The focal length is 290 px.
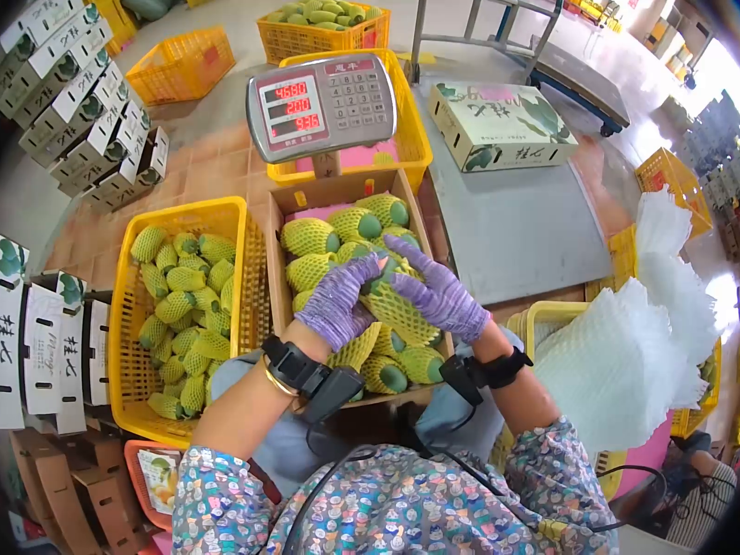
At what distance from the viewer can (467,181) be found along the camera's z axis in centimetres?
74.0

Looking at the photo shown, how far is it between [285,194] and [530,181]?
71.5 centimetres

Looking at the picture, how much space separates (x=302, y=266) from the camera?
0.500 m

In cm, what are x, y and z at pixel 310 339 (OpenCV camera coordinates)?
(-5.7, 6.1, 26.8)

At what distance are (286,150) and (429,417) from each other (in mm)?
528

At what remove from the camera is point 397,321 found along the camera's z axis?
1.040ft

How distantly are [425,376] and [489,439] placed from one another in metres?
0.169

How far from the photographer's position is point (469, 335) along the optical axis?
11.23 inches

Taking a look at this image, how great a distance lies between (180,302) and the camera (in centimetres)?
65.5

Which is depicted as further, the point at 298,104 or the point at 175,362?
the point at 175,362

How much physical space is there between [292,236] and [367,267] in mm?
283

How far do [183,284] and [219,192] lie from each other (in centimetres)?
47.4

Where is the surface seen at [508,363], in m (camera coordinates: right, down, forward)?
(0.154, 0.094, 0.278)

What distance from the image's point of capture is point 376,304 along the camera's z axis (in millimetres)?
308

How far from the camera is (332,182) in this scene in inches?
21.94

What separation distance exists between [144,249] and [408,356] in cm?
72.8

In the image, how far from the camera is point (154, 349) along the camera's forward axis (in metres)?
0.633

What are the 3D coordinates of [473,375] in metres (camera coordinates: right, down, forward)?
(0.124, 0.116, 0.308)

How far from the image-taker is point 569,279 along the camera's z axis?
27.75 inches
